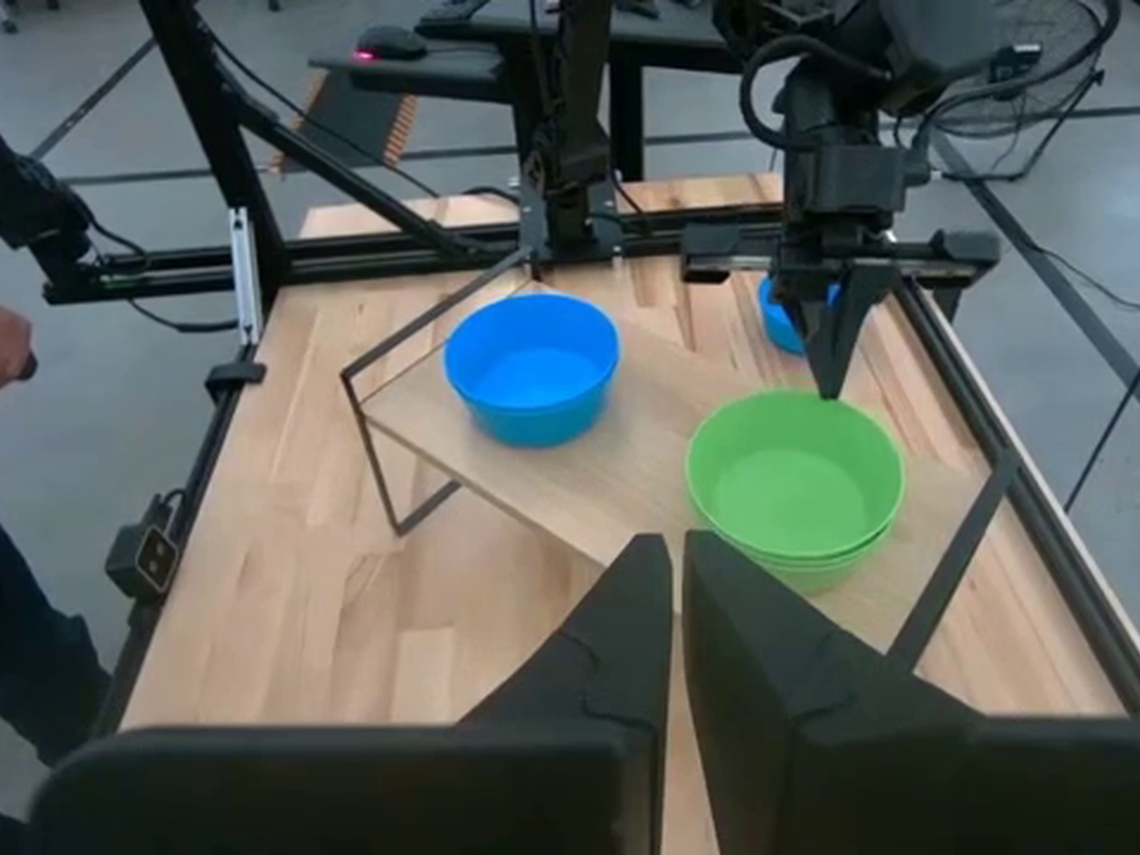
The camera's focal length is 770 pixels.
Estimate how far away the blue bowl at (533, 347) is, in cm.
54.1
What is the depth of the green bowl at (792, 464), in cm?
43.8
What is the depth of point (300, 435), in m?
0.76
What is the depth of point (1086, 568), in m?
0.60
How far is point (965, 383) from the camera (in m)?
0.75
